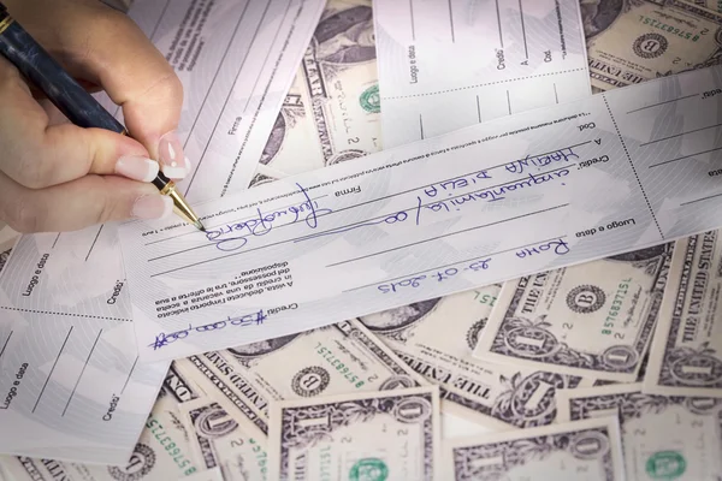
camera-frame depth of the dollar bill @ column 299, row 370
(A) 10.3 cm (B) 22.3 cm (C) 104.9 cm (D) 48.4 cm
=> D
